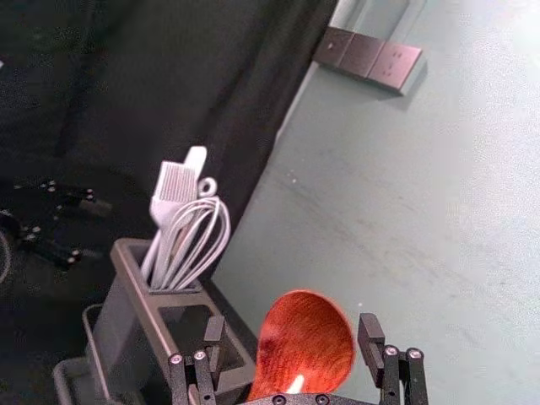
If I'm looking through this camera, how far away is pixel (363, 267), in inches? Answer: That's 29 in.
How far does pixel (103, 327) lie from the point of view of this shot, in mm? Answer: That's 293 mm.
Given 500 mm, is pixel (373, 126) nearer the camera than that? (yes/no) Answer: No.
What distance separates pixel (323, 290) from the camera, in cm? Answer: 80 cm.
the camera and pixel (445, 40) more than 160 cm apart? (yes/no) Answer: No.
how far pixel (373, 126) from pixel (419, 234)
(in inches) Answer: About 10 in.
